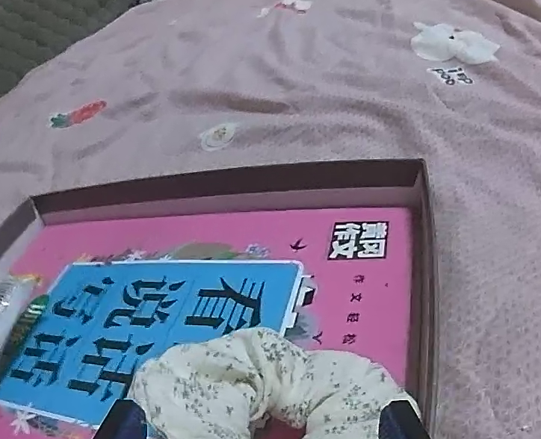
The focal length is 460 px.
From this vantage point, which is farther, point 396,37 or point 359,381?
point 396,37

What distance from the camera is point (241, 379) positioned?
0.470ft

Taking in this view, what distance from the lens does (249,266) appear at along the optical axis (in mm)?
254

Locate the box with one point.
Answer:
[427, 254]

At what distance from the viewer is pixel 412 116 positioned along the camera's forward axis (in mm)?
320

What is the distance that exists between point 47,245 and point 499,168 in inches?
12.88

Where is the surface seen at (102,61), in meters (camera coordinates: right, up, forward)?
(-0.254, 0.250, 0.652)

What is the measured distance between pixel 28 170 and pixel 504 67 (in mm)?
478

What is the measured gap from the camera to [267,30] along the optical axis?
22.65 inches

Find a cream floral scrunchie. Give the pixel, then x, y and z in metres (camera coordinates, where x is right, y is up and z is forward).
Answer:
(274, 434), at (0.002, -0.083, 0.164)

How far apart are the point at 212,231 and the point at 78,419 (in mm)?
144

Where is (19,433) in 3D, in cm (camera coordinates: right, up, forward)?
(-12.7, -10.3, 18.8)

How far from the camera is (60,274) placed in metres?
0.296

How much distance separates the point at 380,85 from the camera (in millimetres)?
384

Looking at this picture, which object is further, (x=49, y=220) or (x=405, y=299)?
(x=49, y=220)

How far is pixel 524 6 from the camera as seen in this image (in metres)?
0.478

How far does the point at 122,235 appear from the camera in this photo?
0.314 m

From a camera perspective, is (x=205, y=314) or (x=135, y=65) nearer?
(x=205, y=314)

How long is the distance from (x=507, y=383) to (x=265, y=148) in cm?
24.3
